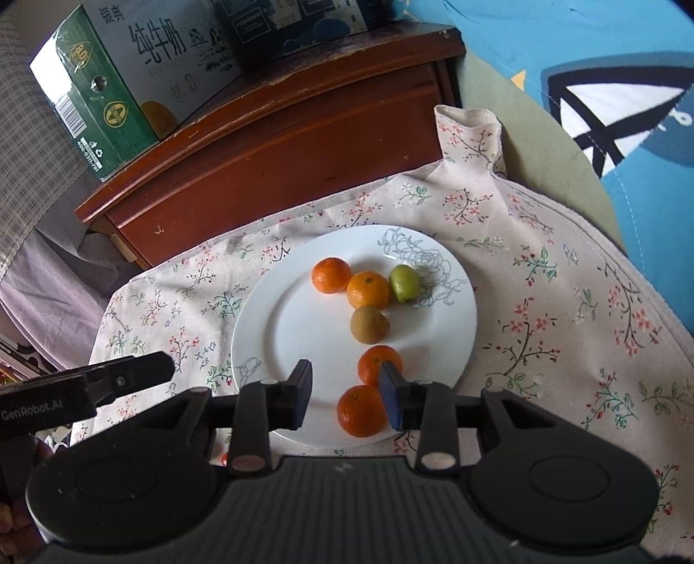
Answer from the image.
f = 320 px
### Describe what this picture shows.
A black gripper reaches over a white plate holding several small orange, brown and green fruits, set on a floral cloth beside a reddish-brown wooden piece of furniture with boxes on top.

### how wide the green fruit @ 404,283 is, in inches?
Edge to edge, the green fruit @ 404,283 spans 1.0in.

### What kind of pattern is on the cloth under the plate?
It has small sprigs of red flowers and green leaves on a pale background.

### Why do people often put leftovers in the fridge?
The cold slows down spoiling, so the food keeps longer.

